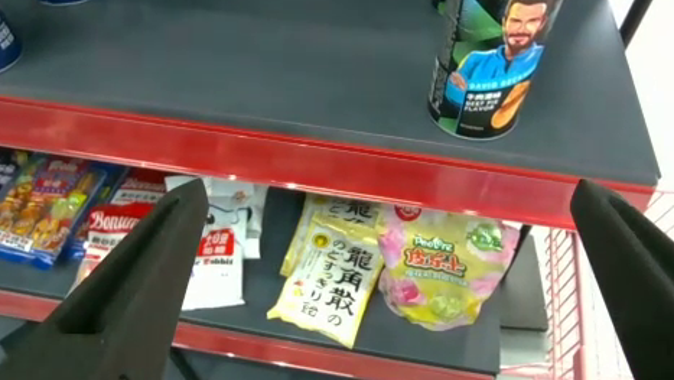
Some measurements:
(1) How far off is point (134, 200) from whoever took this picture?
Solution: About 800 mm from the camera.
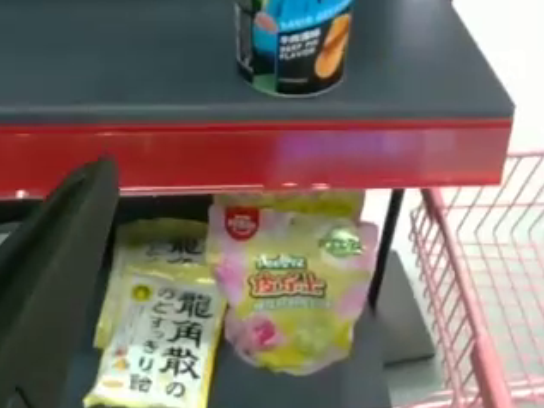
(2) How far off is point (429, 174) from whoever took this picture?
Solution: About 331 mm from the camera.
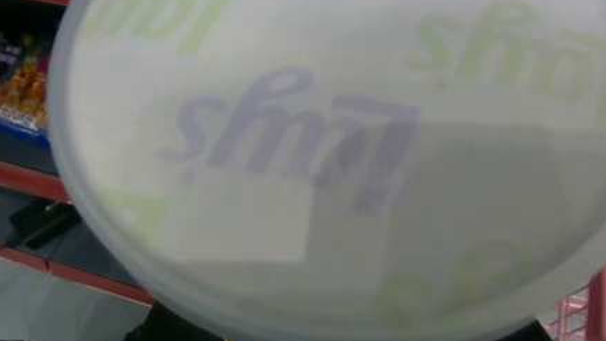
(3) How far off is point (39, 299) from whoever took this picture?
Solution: About 1103 mm from the camera.
